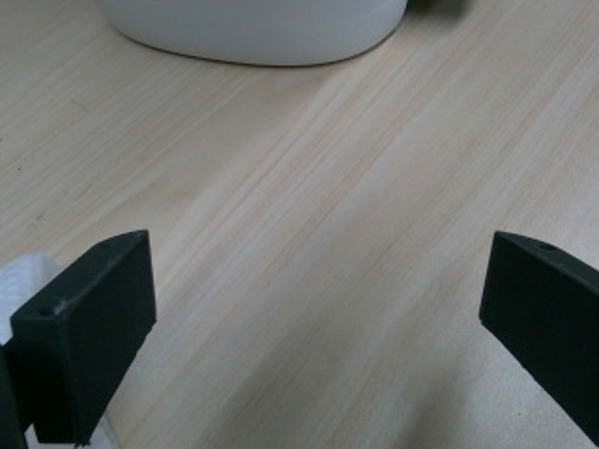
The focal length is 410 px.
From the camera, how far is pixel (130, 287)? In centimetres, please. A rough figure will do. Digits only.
8
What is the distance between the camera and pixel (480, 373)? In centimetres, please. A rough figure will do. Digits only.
12
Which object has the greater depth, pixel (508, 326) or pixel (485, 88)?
pixel (485, 88)
